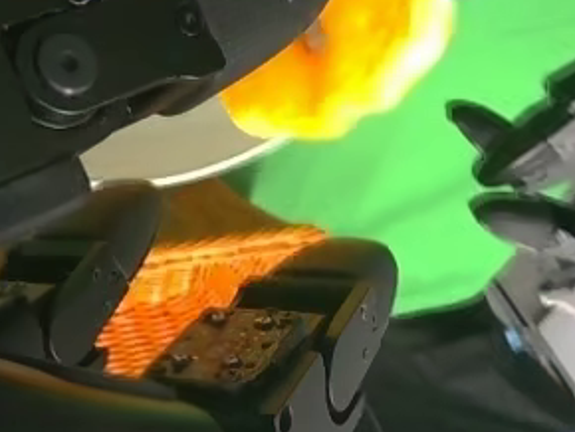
What's the depth of pixel (429,46) in this frame (metres)? -> 0.279 m
What's the depth of pixel (542,10) in this frame (metres)? -> 0.507 m
What's the depth of pixel (459,92) in this frame (metres)? -> 0.536 m
What's the depth of pixel (407,173) in this frame (metres)? -> 0.583 m
What's the depth of pixel (568,205) in this frame (metres)? -> 0.363 m
